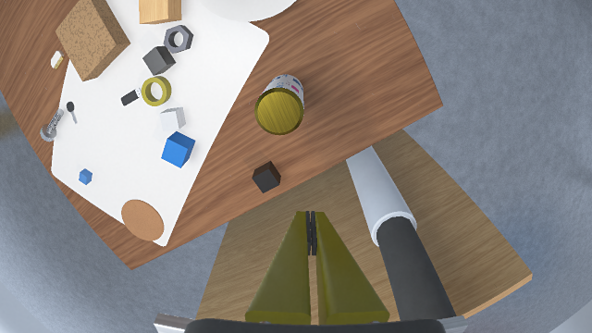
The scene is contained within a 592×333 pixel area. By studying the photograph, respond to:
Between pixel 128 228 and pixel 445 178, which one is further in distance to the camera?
pixel 445 178

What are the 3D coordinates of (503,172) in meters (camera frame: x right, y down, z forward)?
(1.174, 0.034, 1.304)

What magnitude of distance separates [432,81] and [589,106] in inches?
72.45

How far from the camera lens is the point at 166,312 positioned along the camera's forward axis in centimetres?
186.5

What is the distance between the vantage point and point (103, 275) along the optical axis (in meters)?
1.737

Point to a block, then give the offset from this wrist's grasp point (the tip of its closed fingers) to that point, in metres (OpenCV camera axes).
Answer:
(266, 177), offset (-0.053, -0.012, 0.281)

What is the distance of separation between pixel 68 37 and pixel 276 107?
38.7cm

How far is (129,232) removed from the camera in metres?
0.543

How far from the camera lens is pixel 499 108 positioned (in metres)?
1.156

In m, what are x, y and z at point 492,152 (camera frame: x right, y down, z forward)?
(1.045, -0.076, 1.256)

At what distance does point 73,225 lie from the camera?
1.539 meters

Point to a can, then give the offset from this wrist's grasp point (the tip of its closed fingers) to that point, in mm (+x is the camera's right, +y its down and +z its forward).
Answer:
[280, 105], offset (-24, -92, 131)

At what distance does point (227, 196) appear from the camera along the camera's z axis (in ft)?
1.623

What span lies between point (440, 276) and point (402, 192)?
290mm

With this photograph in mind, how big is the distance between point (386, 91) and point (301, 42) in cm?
14.9

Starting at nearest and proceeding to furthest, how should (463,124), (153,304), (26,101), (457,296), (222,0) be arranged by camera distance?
(222,0) < (457,296) < (26,101) < (463,124) < (153,304)

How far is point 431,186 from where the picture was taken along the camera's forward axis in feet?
2.125

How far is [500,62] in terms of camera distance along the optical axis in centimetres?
105.9

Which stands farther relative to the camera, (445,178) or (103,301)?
(103,301)

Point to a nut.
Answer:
(171,35)
